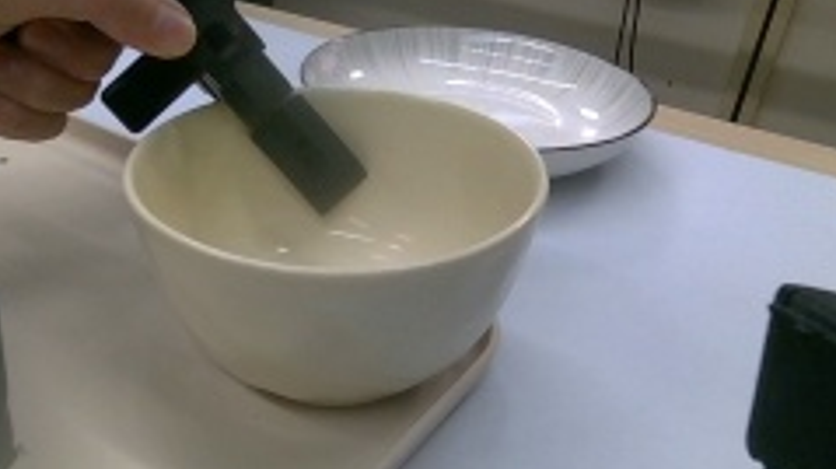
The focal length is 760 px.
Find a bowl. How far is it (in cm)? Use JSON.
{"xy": [341, 302], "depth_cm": 18.7}
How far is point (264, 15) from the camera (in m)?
0.689
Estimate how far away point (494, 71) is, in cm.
45.8
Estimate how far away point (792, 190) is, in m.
0.362
